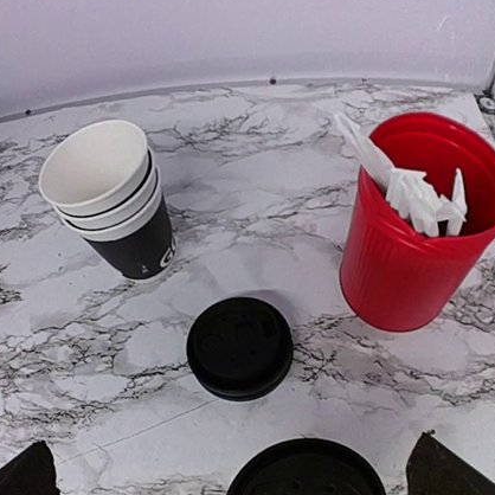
Prompt: After a vertical cut through the gripper's center, which piece, left or right, should I keep to get rid of the red cup?
Response: left

Prompt: Measuring the red cup's sideways offset from the gripper along the camera's left-to-right axis, is it positive or negative?
Response: positive

